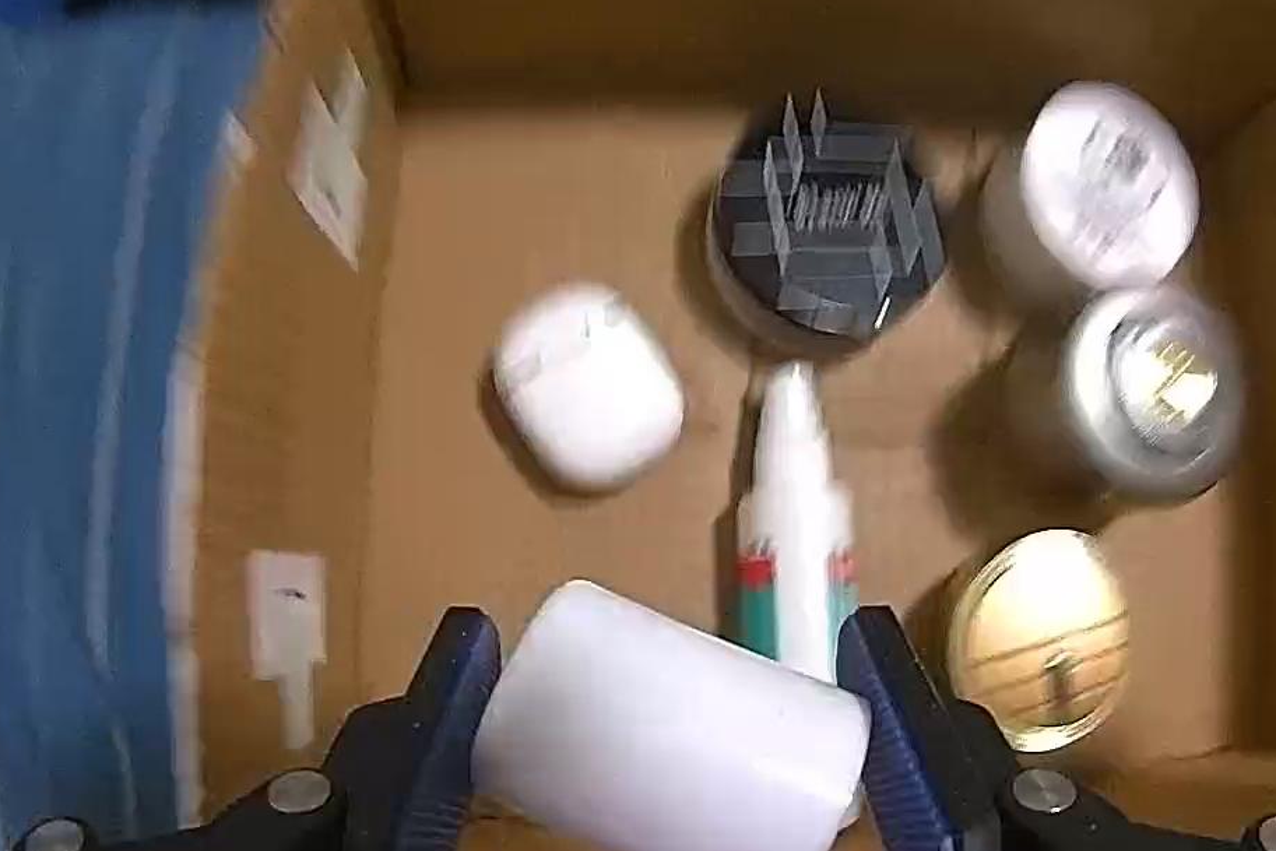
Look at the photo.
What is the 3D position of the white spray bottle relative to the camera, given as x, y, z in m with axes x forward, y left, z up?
0.233, -0.034, -0.036
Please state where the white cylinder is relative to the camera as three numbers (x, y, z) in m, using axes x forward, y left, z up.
0.091, 0.000, -0.039
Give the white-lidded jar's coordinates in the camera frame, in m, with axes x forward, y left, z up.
0.245, -0.137, 0.067
